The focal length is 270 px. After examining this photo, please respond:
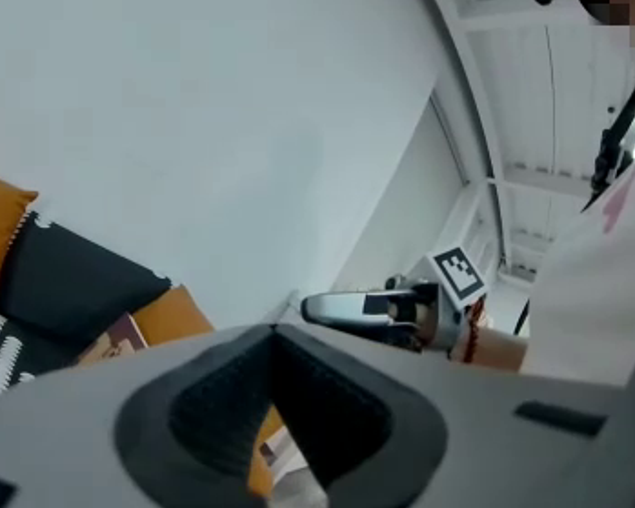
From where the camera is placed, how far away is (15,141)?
0.411 meters

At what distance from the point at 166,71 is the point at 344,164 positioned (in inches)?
33.55

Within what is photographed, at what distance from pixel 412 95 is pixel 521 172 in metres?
1.935

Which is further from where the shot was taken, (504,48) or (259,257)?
(504,48)

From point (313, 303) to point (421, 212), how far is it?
85.96 inches

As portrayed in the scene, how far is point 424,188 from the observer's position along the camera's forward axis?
2.143 meters

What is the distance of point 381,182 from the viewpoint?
4.766 ft

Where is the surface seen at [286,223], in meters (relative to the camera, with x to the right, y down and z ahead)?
(-0.126, -0.126, 1.120)

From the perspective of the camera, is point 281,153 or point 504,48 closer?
point 281,153

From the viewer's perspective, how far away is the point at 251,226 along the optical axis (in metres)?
1.016

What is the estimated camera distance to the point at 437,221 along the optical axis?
2519 millimetres

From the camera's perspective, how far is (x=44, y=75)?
39.5cm

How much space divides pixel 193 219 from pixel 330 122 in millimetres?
697

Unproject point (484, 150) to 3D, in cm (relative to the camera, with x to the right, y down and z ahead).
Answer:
(165.8, -92.5, 239.3)

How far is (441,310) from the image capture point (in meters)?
0.254

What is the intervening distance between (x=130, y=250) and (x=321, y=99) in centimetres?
92.7

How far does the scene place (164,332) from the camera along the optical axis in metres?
0.579

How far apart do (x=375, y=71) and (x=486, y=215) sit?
9.204 ft

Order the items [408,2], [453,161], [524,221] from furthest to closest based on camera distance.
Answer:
[524,221] > [453,161] > [408,2]

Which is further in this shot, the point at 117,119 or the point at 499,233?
the point at 499,233

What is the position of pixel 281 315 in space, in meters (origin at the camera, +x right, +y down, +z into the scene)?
(-0.165, 0.293, 1.293)

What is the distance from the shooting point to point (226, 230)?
950 millimetres

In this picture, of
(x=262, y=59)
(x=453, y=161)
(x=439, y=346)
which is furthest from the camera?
(x=453, y=161)
